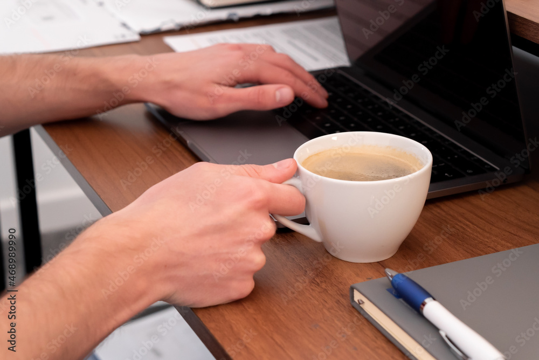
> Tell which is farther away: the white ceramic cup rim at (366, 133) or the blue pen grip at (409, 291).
the white ceramic cup rim
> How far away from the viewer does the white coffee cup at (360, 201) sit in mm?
493 millimetres
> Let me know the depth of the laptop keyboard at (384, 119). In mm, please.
676 millimetres
